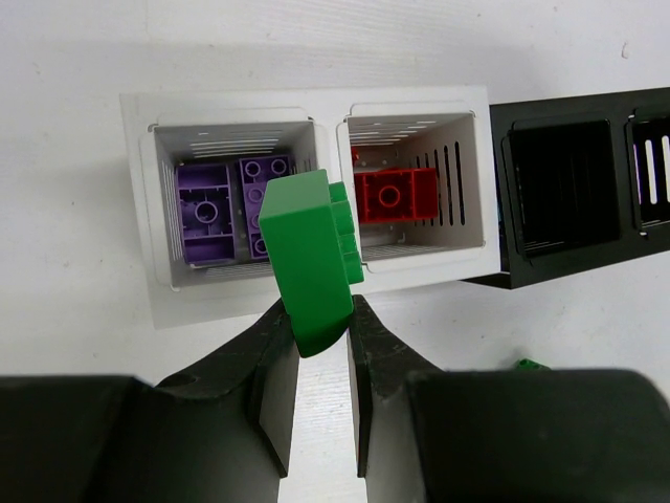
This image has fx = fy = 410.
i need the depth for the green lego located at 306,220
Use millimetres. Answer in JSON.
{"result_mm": 106}
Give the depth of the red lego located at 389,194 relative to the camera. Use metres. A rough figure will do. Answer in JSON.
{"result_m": 0.26}
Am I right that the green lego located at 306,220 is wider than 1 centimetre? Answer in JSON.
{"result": true}
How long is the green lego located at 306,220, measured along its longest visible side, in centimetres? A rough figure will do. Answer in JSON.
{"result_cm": 5}
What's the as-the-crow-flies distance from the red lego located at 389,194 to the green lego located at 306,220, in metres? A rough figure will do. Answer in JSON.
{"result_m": 0.16}
